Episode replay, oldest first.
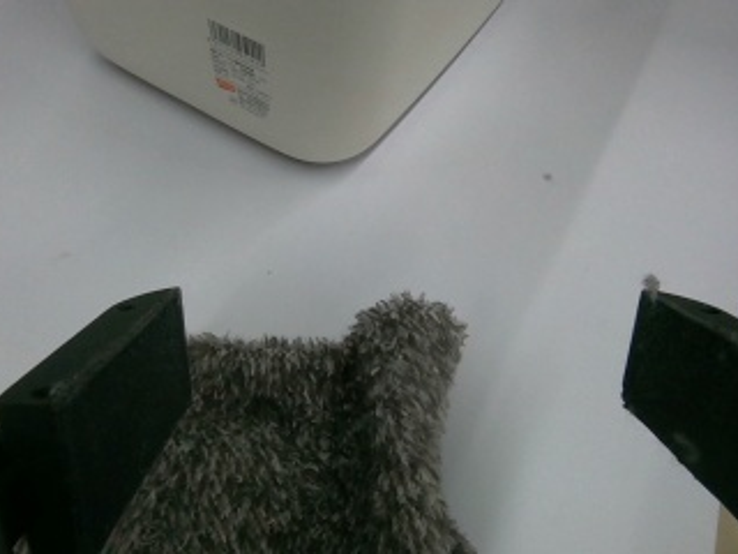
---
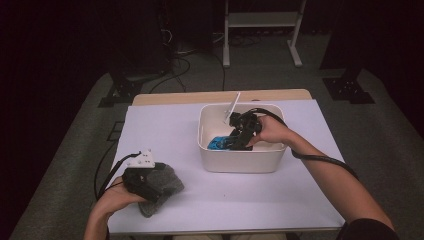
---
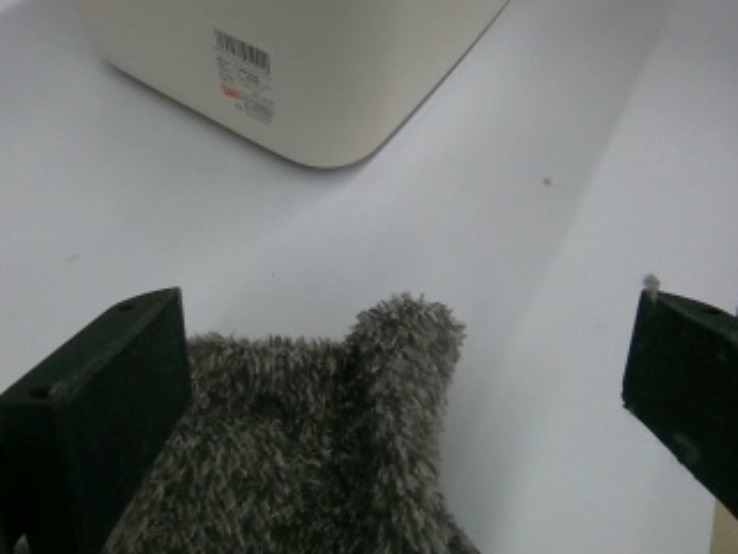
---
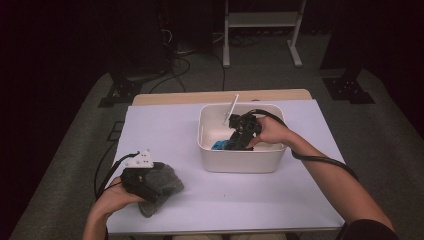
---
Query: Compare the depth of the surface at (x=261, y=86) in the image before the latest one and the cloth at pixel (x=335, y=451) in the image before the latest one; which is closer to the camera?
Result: The cloth at pixel (x=335, y=451) in the image before the latest one.
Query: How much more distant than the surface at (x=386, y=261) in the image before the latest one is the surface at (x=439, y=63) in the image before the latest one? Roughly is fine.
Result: 36 millimetres.
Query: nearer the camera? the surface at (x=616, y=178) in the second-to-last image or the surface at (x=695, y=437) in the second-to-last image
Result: The surface at (x=695, y=437) in the second-to-last image.
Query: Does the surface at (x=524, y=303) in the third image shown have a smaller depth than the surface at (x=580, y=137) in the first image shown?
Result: Yes.
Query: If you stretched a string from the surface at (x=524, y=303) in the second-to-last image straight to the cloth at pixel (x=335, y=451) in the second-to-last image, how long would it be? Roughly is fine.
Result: 111 millimetres.
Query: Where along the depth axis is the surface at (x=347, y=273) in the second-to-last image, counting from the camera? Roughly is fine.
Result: 212 millimetres.
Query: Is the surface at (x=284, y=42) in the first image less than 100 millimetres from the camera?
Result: No.
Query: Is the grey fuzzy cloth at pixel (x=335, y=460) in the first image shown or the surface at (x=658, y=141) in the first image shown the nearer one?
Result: The grey fuzzy cloth at pixel (x=335, y=460) in the first image shown.
